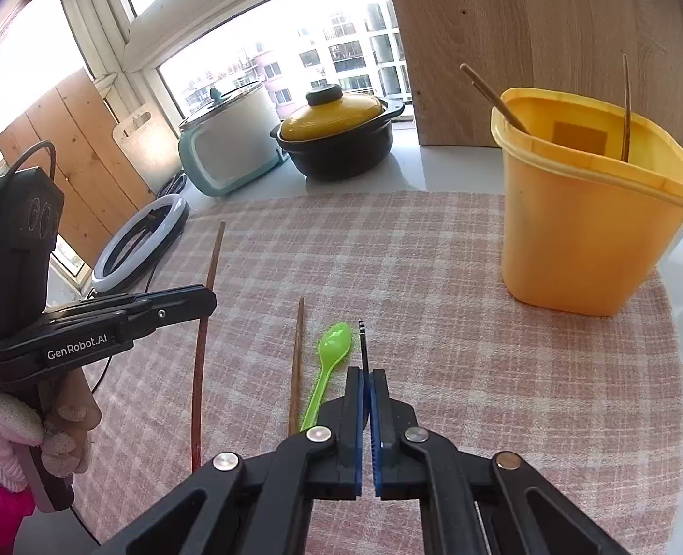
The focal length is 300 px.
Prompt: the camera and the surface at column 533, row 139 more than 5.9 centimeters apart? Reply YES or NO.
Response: YES.

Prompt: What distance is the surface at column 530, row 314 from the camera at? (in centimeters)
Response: Approx. 19.9 centimeters.

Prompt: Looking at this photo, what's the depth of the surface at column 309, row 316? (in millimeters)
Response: Approx. 262 millimeters.

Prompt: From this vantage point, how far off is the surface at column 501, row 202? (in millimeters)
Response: Approx. 285 millimeters.

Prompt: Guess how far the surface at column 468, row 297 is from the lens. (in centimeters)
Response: Approx. 22.7 centimeters.

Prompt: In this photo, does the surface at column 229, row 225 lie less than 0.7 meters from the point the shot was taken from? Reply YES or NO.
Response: YES.

